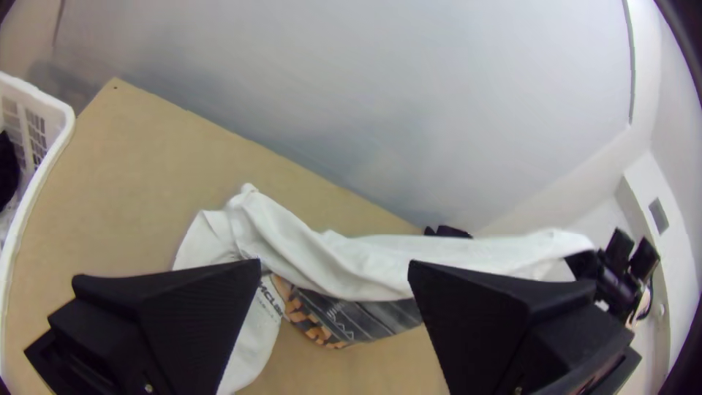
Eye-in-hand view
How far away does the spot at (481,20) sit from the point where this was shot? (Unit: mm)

385 millimetres or so.

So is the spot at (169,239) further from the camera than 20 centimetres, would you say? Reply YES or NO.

YES

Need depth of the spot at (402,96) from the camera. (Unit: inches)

22.4 inches or so.

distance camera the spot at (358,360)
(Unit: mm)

Approximately 402 millimetres.

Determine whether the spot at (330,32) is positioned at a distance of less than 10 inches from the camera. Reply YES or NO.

NO

